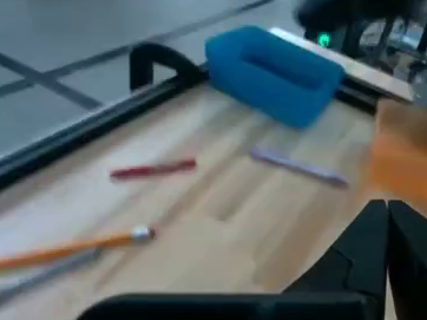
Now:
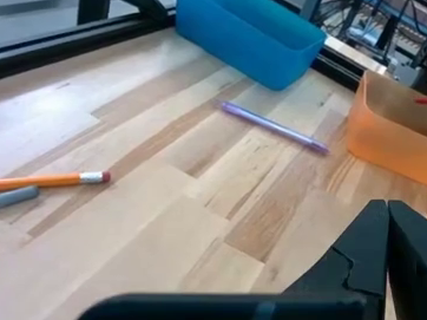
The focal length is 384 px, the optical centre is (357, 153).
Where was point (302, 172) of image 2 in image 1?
[323, 207]
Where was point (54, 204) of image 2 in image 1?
[112, 261]
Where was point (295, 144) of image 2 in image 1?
[316, 180]
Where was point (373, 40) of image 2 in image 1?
[414, 43]
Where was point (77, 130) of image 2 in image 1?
[128, 192]
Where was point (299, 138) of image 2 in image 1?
[319, 174]
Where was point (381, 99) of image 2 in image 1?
[397, 125]
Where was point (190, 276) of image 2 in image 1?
hidden
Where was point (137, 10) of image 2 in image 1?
[175, 73]
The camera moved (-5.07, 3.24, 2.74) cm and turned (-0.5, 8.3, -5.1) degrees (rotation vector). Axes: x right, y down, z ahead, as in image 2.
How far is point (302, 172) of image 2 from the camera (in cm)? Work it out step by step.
In image 1: (323, 207)
Lens distortion: small
Corrected for the turn = (323, 207) rotated by (0.5, -8.3, 5.1) degrees = (261, 199)
Disparity in x = 261 - 302 = -41 px
Pixels from centre = 261 - 357 = -96 px
Depth = (focal length * move right - pixels from centre * move ahead) / disparity = (384 * (-5.07) - (-96) * 2.74) / (-41) = (-1946.88 - (-263.04)) / (-41) = -1683.84 / (-41) = 41.1 cm
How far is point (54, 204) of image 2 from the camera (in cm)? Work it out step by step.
In image 1: (112, 261)
Lens distortion: small
Corrected for the turn = (112, 261) rotated by (0.5, -8.3, 5.1) degrees = (16, 242)
Disparity in x = 16 - 54 = -38 px
Pixels from centre = 16 - 357 = -341 px
Depth = (focal length * move right - pixels from centre * move ahead) / disparity = (384 * (-5.07) - (-341) * 2.74) / (-38) = (-1946.88 - (-934.34)) / (-38) = -1012.54 / (-38) = 26.6 cm
